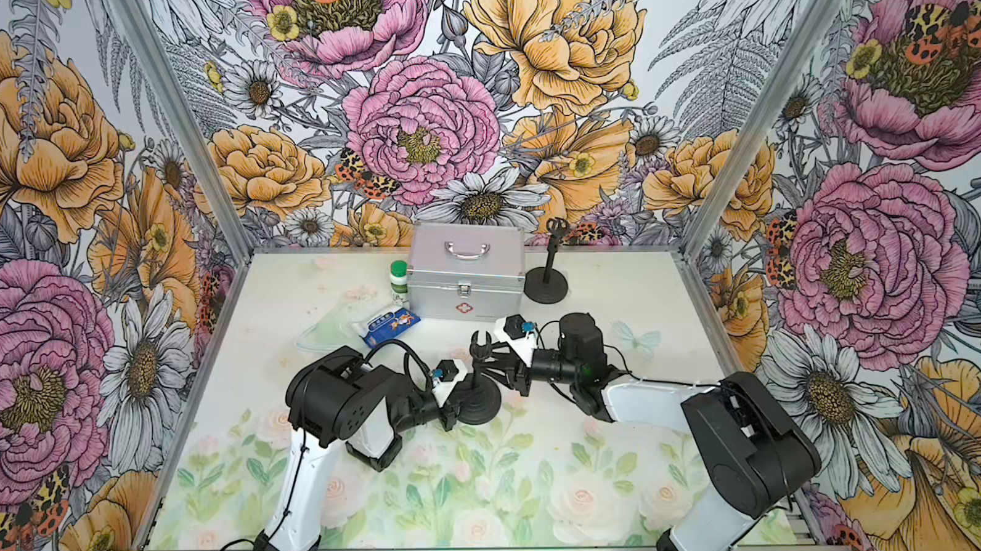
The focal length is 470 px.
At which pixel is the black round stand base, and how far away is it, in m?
(534, 284), 1.157 m
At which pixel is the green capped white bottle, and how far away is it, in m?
(397, 274), 1.056 m
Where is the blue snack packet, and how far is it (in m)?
(385, 329), 1.051 m
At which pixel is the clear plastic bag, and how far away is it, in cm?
(341, 329), 107.6 cm
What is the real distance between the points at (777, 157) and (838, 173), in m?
0.167
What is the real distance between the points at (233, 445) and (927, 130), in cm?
123.1
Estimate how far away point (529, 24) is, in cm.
85.6
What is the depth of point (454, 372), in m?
0.831
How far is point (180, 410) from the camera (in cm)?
99.2
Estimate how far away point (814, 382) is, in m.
0.862
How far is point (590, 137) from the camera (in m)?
1.020
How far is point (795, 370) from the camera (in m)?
0.909
